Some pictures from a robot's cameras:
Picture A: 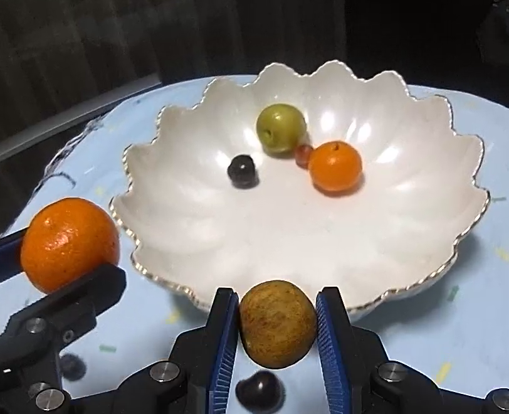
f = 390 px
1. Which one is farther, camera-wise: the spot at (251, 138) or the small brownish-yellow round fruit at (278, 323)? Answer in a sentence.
Of the spot at (251, 138) and the small brownish-yellow round fruit at (278, 323), the camera is farther from the spot at (251, 138).
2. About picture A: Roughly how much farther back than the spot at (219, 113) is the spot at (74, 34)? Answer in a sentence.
Relative to the spot at (219, 113), the spot at (74, 34) is further back by 0.193 m.
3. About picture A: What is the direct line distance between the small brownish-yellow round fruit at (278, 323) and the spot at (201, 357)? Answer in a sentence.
The spot at (201, 357) lies at a distance from the small brownish-yellow round fruit at (278, 323) of about 0.030 m.
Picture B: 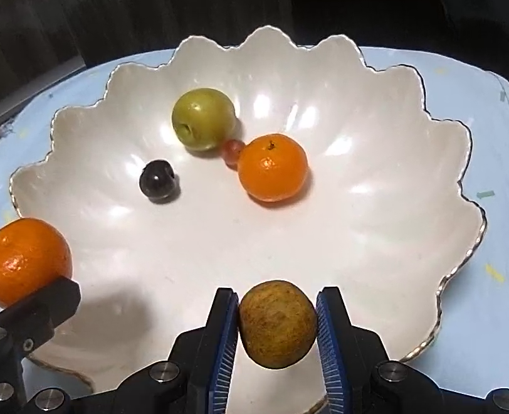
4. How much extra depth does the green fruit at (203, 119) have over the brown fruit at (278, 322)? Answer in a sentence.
Subtracting the depth of the brown fruit at (278, 322) from that of the green fruit at (203, 119) gives 0.158 m.
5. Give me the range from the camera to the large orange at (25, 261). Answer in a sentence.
Measured from the camera, the large orange at (25, 261) is 0.137 m away.
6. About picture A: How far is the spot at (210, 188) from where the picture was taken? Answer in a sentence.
The spot at (210, 188) sits 0.356 m from the camera.
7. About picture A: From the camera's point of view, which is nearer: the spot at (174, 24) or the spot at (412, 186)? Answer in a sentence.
From the camera's viewpoint, the closer of the spot at (174, 24) and the spot at (412, 186) is the spot at (412, 186).
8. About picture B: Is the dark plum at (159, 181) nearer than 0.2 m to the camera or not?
Nope
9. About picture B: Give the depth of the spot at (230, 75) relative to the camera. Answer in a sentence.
Seen from the camera, the spot at (230, 75) lies at a depth of 0.299 m.
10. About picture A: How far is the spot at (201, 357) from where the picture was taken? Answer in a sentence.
The camera depth at the spot at (201, 357) is 0.087 m.
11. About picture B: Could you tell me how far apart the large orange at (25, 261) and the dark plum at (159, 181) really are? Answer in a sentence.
The estimated distance from the dark plum at (159, 181) to the large orange at (25, 261) is 0.135 m.
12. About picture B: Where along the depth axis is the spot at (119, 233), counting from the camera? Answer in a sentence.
The range from the camera to the spot at (119, 233) is 0.263 m.
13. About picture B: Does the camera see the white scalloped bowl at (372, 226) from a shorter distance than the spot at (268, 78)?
Yep
